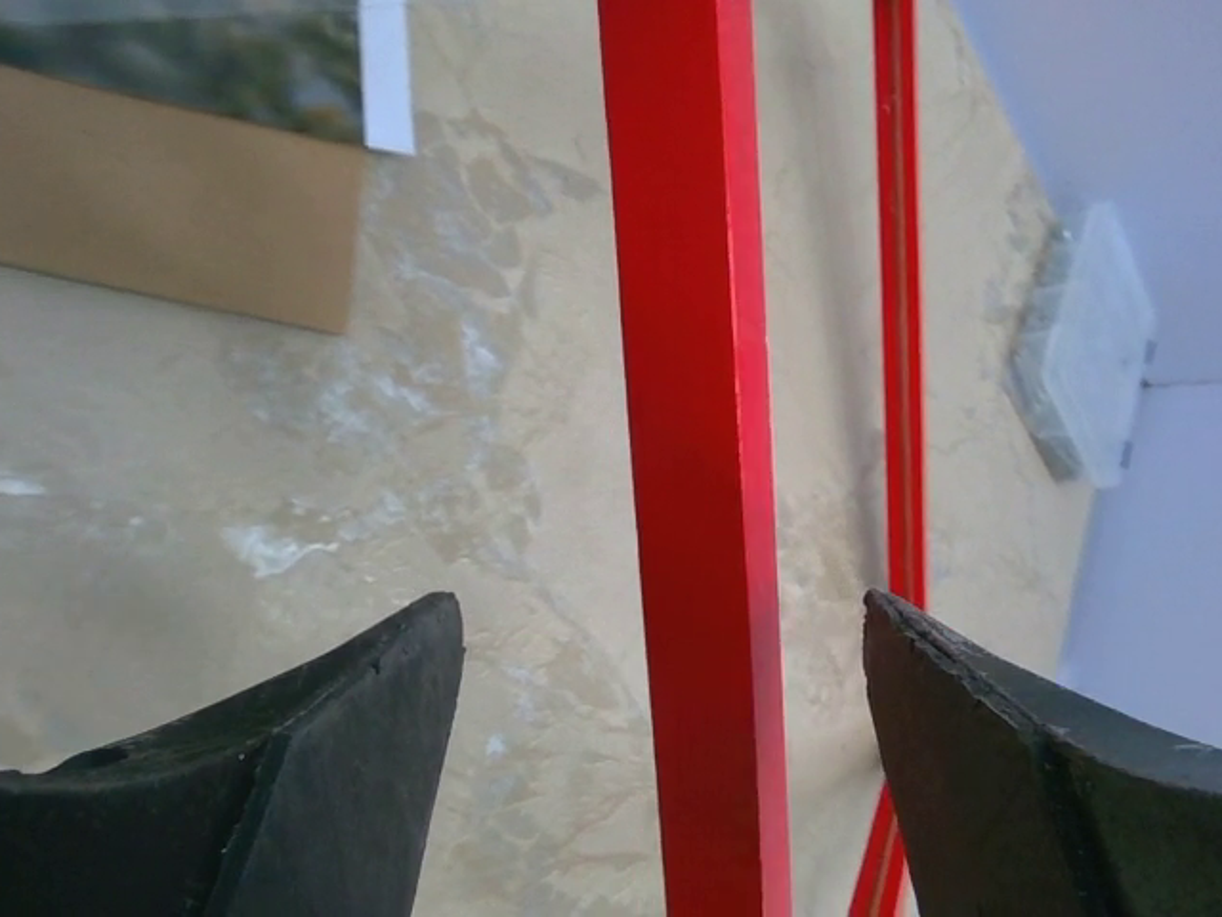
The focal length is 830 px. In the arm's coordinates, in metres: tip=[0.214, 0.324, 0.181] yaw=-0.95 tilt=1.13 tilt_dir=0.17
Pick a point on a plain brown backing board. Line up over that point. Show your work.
Plain brown backing board: pixel (20, 170)
Where the gripper would land: (663, 616)
Error right in the image ≈ -0.089 m
Error up in the image ≈ 0.111 m
Image right, in the arm's axes = (cos(yaw), sin(yaw)) = (cos(-0.95), sin(-0.95)) = (0.582, -0.813)
Image up, in the arm's axes = (-sin(yaw), cos(yaw)) = (0.813, 0.582)
Move = error right × image right + error up × image up = -0.089 × (0.582, -0.813) + 0.111 × (0.813, 0.582) = (0.038, 0.137) m
Target = tip + move = (0.214, 0.324) + (0.038, 0.137) = (0.252, 0.461) m
Distance to move = √(0.038² + 0.137²) = 0.142 m
Lined up already (within 0.02 m)? 0.142 ≥ 0.02, so no
